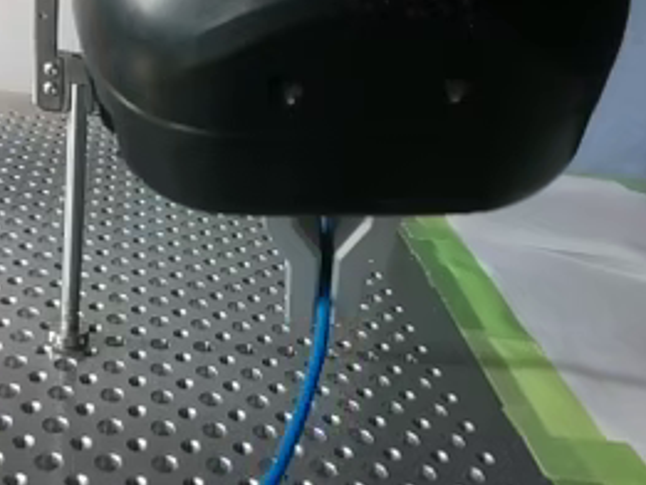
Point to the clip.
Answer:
(300, 275)

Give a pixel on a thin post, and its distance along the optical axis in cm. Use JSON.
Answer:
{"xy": [73, 231], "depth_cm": 30.0}

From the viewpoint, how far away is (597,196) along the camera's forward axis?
0.732 m

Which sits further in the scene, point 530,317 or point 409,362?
point 530,317

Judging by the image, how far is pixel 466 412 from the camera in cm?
33.6

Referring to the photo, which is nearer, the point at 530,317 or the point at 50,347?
the point at 50,347

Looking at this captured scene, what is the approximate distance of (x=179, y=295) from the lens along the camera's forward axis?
0.386 meters

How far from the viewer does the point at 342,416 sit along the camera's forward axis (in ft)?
1.029

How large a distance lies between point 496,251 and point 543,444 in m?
0.223

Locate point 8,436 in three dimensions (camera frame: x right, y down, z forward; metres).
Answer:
(-0.113, 0.070, 0.260)

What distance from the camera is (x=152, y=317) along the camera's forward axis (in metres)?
0.356

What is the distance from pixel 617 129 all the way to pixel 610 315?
19.92 inches

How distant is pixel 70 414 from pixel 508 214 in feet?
1.401

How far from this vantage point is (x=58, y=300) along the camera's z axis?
1.157ft

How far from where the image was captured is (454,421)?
1.073 feet

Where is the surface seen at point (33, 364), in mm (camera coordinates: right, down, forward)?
(-120, 51, 302)

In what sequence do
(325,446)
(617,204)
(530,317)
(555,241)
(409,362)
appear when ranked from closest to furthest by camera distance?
(325,446) < (409,362) < (530,317) < (555,241) < (617,204)

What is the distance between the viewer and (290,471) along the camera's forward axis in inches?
10.83

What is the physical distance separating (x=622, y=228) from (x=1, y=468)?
57.3 cm
